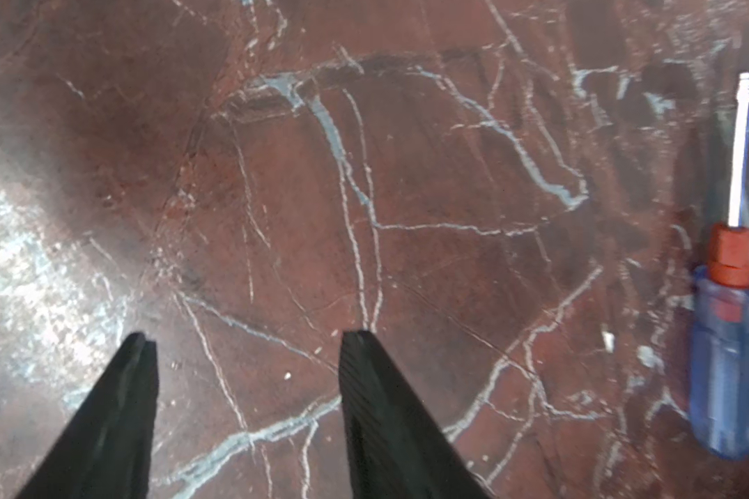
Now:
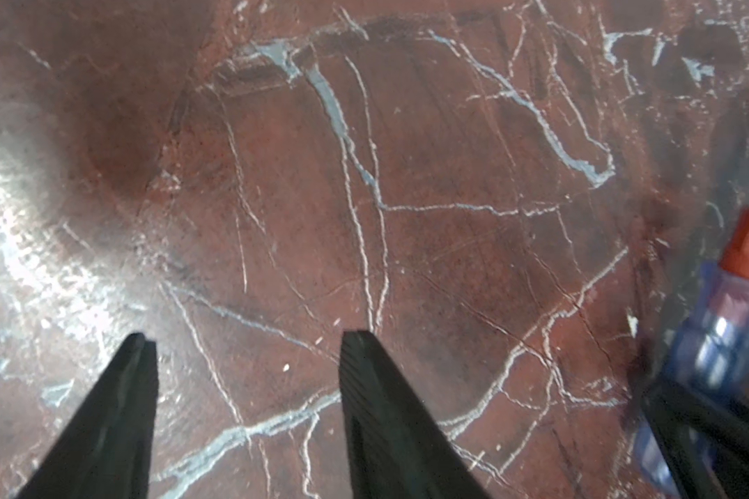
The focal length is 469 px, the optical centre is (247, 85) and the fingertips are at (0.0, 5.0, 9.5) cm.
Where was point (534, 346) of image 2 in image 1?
[517, 359]
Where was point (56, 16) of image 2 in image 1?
[91, 51]
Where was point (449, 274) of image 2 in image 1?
[437, 289]
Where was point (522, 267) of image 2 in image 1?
[505, 284]
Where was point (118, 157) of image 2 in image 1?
[141, 176]
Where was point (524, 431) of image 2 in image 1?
[509, 442]
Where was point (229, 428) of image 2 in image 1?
[234, 433]
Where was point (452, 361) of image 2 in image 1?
[441, 372]
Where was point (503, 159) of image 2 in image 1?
[485, 182]
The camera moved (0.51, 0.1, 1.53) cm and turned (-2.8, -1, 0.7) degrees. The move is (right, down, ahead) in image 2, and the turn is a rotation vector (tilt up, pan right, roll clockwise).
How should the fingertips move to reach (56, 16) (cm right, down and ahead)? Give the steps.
In image 1: (91, 51)
Lens distortion: small
With the camera's turn undone = (91, 51) rotated by (2.8, 1, -0.7) degrees = (99, 30)
Shift in x = 99 − 56 = 43 px
Pixels from centre = 99 − 247 = -148 px
Depth = (focal length × move right − pixels from centre × move ahead) / shift = (469 × 0.51 − (-148) × 1.53) / 43 = (239.19 − (-226.44)) / 43 = 465.63 / 43 = 10.8 cm
Right of the camera = (x − centre x) × depth / focal length = (56 − 247) × 10.8 / 469 = -4.4 cm
Down from the camera = (y − centre y) × depth / focal length = (16 − 85) × 10.8 / 469 = -1.6 cm
Offset = (right, down, depth) − fingertips = (-4.4, -1.6, 10.8) − (0.0, 5.0, 9.5) = (-4.4, -6.6, 1.3) cm
Between the fingers? no
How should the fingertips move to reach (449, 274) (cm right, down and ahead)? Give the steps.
In image 1: (437, 289)
Lens distortion: small, but non-square pixels can throw off triangulation
Estimated depth ≈ 15.4 cm
Right of the camera ≈ 6.6 cm
Down from the camera ≈ 5.8 cm
Offset = (right, down, depth) − fingertips = (6.6, 5.8, 15.4) − (0.0, 5.0, 9.5) = (6.6, 0.8, 5.9) cm
Between the fingers? no
